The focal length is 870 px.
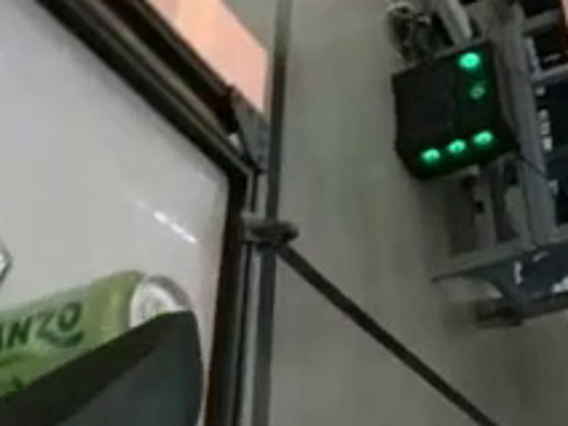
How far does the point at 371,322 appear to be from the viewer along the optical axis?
114.67 inches

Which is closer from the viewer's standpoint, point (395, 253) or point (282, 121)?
point (282, 121)

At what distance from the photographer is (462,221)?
154.48 inches

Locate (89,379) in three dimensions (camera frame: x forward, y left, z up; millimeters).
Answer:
(85, 18, -15)

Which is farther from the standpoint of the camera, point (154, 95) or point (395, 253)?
point (395, 253)

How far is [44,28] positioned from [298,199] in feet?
6.945

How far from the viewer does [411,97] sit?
3.612m

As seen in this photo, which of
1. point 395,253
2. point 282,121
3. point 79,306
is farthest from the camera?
point 395,253

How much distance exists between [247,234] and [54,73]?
209 mm

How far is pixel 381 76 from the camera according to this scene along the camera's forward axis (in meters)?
3.639

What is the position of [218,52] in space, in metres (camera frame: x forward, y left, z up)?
(0.816, 0.056, 0.147)

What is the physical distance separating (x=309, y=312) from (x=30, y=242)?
2094 millimetres

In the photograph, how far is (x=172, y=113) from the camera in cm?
72.5

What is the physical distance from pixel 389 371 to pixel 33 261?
8.158 ft

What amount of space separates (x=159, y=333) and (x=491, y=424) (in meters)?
3.710

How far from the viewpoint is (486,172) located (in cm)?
376.0

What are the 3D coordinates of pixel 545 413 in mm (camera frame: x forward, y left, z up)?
(4120, -1282, -989)

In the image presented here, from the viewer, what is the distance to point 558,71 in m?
3.375

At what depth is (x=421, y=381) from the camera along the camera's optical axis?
3.148 meters

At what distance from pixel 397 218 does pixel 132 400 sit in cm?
330.9

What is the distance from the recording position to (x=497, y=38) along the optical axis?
353.1 cm

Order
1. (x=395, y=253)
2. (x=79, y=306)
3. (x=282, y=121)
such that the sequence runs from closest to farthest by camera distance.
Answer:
(x=79, y=306)
(x=282, y=121)
(x=395, y=253)
